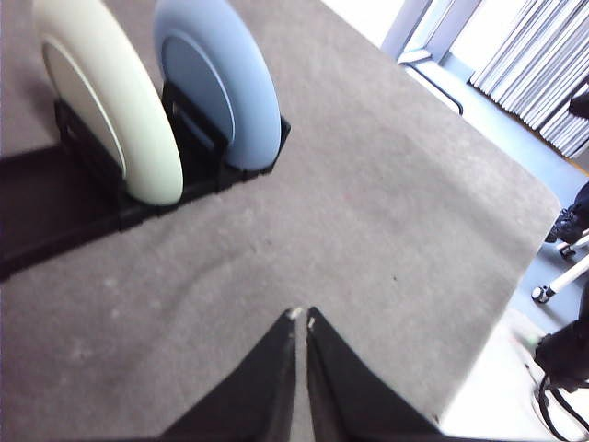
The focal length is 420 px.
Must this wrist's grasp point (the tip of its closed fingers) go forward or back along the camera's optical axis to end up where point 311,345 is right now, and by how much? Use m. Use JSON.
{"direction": "back", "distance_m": 0.024}

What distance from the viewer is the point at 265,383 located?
8.2 cm

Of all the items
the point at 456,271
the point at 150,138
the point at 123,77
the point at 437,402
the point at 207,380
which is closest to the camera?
the point at 123,77

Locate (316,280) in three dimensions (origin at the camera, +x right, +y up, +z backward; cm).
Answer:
(1.6, -6.7, -46.8)

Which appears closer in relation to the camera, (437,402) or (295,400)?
(295,400)

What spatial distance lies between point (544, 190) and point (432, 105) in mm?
283

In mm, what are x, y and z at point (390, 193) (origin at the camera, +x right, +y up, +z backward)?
(135, 41, -634)

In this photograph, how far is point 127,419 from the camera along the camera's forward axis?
1.037 ft

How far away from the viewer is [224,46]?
0.363 meters

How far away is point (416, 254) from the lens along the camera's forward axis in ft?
1.858

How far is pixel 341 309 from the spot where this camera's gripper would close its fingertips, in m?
0.341

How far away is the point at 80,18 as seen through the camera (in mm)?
285

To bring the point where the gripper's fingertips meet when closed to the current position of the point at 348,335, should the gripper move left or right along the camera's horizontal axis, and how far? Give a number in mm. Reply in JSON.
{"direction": "right", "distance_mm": 48}

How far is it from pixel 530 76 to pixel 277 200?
334.4 cm

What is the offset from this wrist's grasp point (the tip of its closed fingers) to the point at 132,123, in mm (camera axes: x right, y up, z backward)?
(-123, 100, -180)

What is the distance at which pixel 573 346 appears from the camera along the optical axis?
480 mm

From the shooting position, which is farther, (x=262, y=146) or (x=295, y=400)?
(x=262, y=146)

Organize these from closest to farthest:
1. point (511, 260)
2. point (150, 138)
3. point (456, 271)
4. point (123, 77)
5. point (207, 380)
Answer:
point (123, 77)
point (150, 138)
point (207, 380)
point (456, 271)
point (511, 260)

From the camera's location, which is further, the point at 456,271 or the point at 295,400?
the point at 456,271

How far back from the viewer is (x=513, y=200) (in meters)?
0.766

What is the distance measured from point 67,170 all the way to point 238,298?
0.219m

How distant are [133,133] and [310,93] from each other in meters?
0.476

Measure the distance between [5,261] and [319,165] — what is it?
399 millimetres

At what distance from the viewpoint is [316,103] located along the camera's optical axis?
71.8 cm

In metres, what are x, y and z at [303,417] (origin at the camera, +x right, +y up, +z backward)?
(0.001, -0.170, -0.362)

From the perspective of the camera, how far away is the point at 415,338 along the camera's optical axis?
47.1cm

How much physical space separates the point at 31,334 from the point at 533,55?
3622 mm
